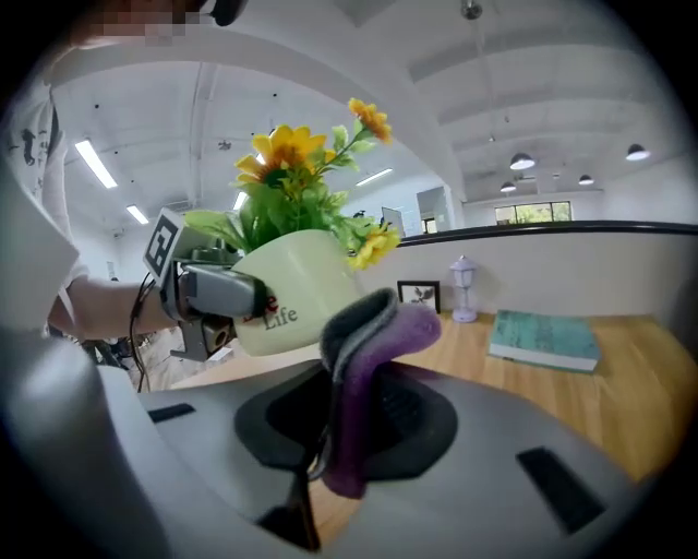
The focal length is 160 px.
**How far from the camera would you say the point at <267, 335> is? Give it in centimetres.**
About 10.1 centimetres

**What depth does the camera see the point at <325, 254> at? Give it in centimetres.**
About 11.4 centimetres

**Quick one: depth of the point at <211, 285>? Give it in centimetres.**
About 9.0 centimetres

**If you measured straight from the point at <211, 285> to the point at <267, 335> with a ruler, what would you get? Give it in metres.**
About 0.051 metres

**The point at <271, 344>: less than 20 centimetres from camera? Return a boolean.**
True

